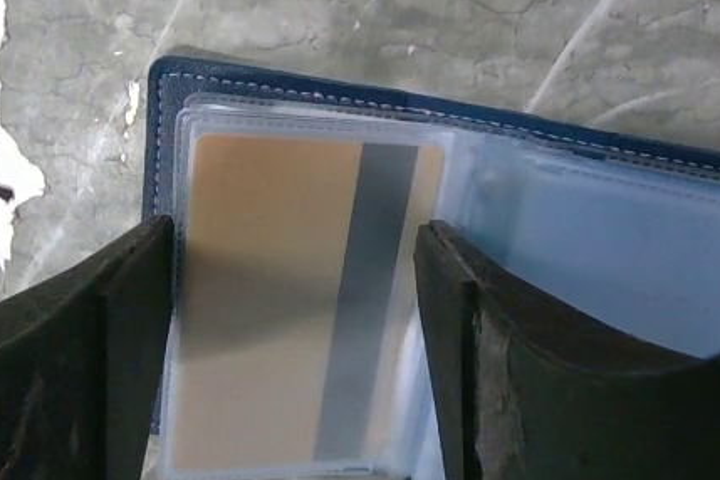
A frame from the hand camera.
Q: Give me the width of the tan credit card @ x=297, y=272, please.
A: 5.4 centimetres
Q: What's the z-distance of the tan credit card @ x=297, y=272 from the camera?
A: 14.9 centimetres
